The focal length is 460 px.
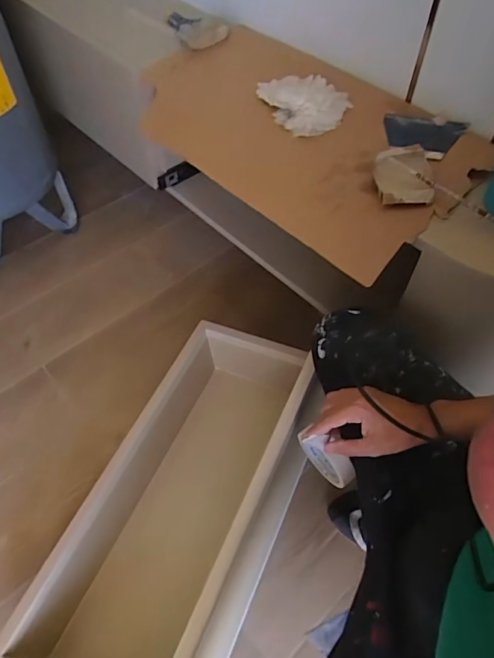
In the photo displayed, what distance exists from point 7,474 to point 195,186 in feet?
2.48

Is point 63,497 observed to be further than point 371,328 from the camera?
Yes

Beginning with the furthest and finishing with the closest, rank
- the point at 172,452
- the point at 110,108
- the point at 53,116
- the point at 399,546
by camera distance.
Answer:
the point at 53,116 > the point at 110,108 > the point at 172,452 > the point at 399,546

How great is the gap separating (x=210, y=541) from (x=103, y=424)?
357 mm

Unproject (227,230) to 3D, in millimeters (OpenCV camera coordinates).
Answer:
(-43, -225, 1052)

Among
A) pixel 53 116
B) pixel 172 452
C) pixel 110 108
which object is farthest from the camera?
pixel 53 116

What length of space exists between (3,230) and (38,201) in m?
0.12

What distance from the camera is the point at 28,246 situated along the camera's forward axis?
1.29m

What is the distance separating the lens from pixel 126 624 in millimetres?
824

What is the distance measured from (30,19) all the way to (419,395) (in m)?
1.25

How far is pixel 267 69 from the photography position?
923mm

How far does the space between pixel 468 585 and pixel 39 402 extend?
0.92 meters

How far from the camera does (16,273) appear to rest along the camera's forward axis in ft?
4.13

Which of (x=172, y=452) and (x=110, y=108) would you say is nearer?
(x=172, y=452)

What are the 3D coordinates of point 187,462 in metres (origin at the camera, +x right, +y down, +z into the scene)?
(-0.119, 0.270, 0.920)

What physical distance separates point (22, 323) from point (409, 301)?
898mm

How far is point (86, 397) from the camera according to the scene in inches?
42.56

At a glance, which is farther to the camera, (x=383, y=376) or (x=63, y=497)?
(x=63, y=497)

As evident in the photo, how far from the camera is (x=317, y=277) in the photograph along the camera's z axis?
818 mm

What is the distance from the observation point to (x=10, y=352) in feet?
3.57

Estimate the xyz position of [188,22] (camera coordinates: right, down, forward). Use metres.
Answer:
(-0.131, -0.687, 1.029)

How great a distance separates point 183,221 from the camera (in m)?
1.27

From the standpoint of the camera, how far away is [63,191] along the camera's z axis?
1.31 m
